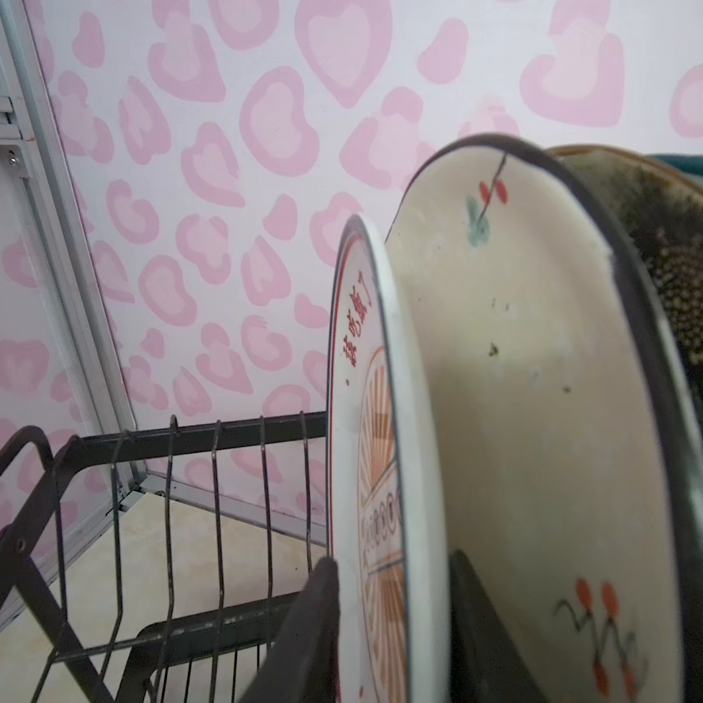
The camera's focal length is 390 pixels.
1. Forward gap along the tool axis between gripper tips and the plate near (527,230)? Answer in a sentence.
The plate near (527,230) lies ahead of the gripper tips, along the gripper axis, by 0.019 m.
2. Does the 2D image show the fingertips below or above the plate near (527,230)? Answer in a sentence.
In the 2D image, the fingertips are below the plate near (527,230).
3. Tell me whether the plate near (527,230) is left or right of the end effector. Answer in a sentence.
Relative to the end effector, the plate near (527,230) falls on the right.
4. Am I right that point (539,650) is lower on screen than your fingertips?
Yes.
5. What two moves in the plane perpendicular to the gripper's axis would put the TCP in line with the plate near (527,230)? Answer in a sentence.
The alignment correction needed for the plate near (527,230) in the gripper's own frame is 0.027 m right and 0.073 m up.
